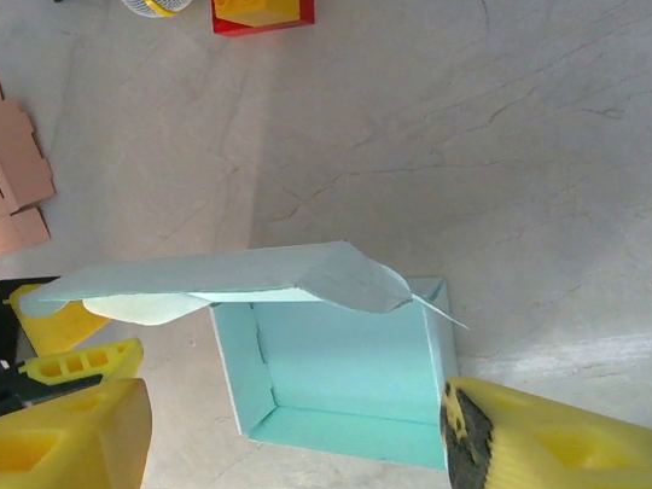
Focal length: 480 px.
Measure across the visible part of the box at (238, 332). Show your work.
Physical span ≈ 25.1 cm
Edges: (22, 298), (455, 366)
Span in pixels = √((455 − 22)² + (366 − 298)²) = 438 px
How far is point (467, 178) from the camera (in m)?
0.265
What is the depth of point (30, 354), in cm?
27.8
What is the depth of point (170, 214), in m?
0.384
